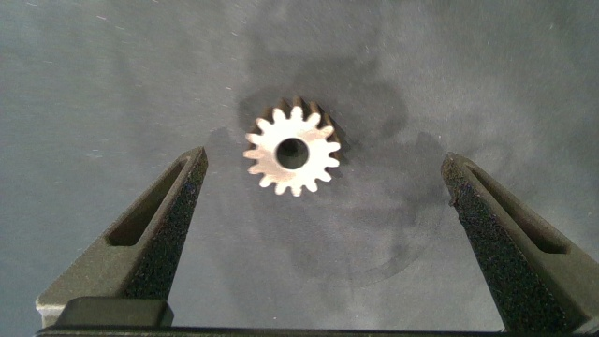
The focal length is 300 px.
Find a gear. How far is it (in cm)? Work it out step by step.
Position in the image: (292, 129)
Edge pixels: (279, 107), (302, 186)
Apparent span = √((302 − 279)² + (186 − 107)²) = 82 px
Physical span ≈ 3.7 cm
Depth = focal length × physical span ÷ apparent span = 300 × 3.7 ÷ 82 = 13.5 cm
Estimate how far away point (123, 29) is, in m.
0.133
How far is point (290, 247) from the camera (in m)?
0.184
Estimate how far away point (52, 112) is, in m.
0.148
